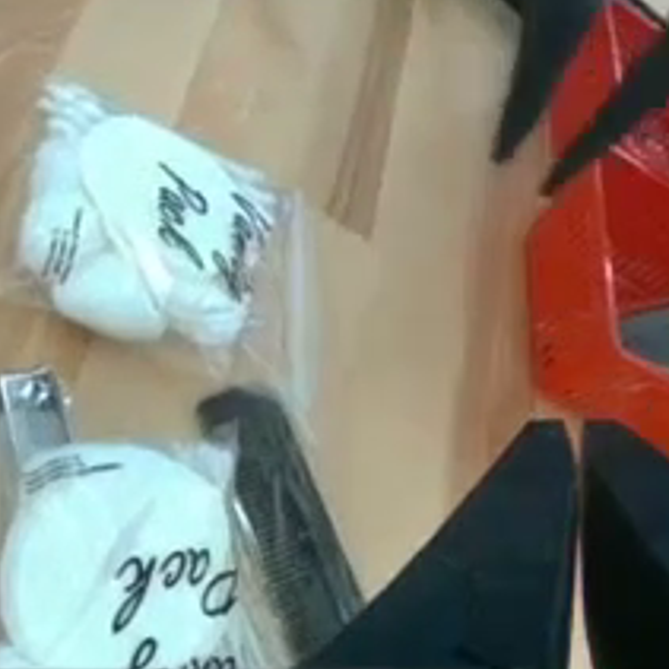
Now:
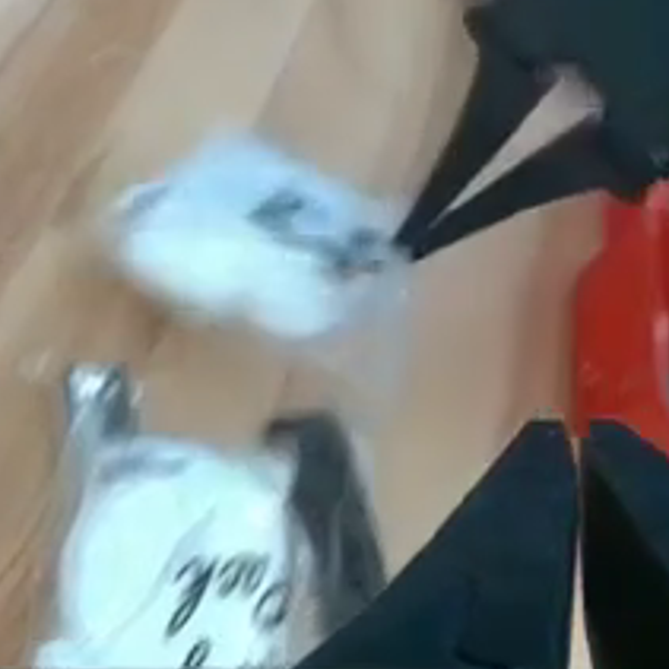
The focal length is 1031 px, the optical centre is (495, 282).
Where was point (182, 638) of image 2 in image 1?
[128, 635]
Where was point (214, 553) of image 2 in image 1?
[154, 549]
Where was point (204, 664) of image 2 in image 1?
[153, 659]
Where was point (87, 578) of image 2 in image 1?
[25, 582]
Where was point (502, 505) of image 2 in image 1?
on the gripper
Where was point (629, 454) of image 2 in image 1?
on the gripper
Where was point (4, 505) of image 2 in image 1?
out of view
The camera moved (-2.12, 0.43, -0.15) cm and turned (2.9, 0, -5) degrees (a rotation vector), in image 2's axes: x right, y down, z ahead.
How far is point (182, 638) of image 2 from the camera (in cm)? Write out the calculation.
Match in image 1: (128, 635)
Lens distortion: small
Without the rotation = (128, 635) rotated by (-2.9, 0, 5) degrees = (89, 660)
Parallax in x = 89 - 182 = -93 px
Pixels from centre = 89 - 495 = -406 px
Depth = (focal length · move right - pixels from centre · move ahead) / parallax = (1031 · (-2.12) - (-406) · (-0.15)) / (-93) = (-2185.72 - 60.9) / (-93) = -2246.62 / (-93) = 24.2 cm
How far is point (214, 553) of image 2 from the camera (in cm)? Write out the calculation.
Match in image 1: (154, 549)
Lens distortion: small
Without the rotation = (154, 549) rotated by (-2.9, 0, 5) degrees = (125, 574)
Parallax in x = 125 - 214 = -89 px
Pixels from centre = 125 - 495 = -370 px
Depth = (focal length · move right - pixels from centre · move ahead) / parallax = (1031 · (-2.12) - (-370) · (-0.15)) / (-89) = (-2185.72 - 55.5) / (-89) = -2241.22 / (-89) = 25.2 cm
